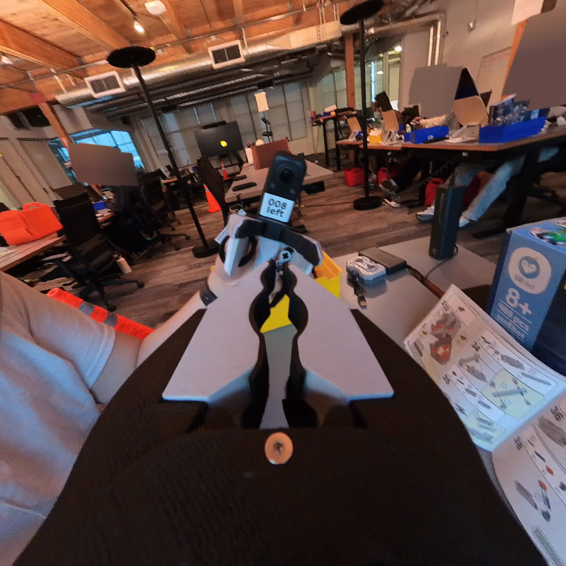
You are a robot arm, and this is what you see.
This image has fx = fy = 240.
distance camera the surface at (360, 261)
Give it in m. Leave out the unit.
0.62

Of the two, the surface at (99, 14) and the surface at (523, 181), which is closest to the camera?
surface at (523, 181)

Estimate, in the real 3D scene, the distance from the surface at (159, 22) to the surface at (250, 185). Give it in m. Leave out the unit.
5.43

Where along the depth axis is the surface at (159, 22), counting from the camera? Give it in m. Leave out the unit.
4.49

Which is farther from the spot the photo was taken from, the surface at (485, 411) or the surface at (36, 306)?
surface at (36, 306)

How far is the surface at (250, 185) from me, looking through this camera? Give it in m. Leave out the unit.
1.77

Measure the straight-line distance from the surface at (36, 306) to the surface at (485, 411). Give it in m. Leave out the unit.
0.56

